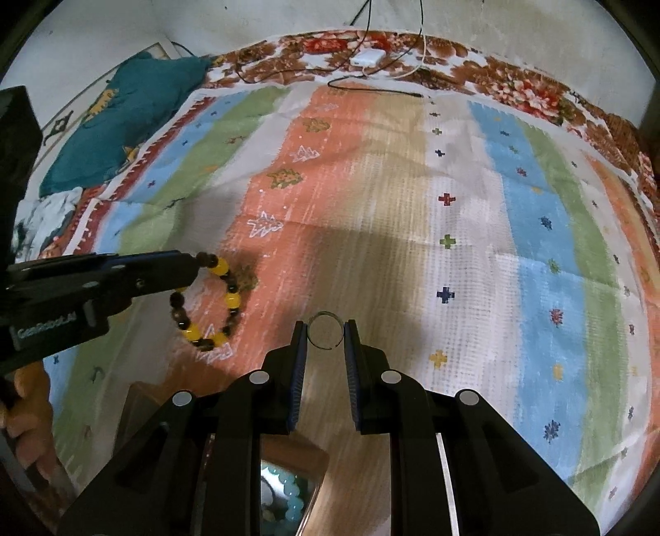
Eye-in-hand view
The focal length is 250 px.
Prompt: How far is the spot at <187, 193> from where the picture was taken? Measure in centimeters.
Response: About 30.1 cm

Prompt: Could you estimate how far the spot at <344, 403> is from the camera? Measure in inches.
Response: About 6.8 in

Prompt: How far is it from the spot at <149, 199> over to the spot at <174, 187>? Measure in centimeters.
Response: About 5.2 cm

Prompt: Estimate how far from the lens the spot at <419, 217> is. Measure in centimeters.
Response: About 25.0 cm

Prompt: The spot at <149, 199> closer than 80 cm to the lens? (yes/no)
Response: Yes

